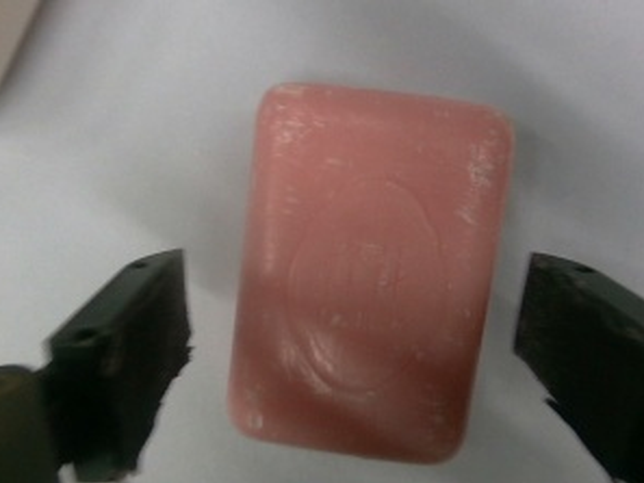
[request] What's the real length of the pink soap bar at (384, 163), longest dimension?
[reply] That's around 74 millimetres.
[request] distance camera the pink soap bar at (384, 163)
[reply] Looks like 91 millimetres.
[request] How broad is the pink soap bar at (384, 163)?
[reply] Just about 50 millimetres.
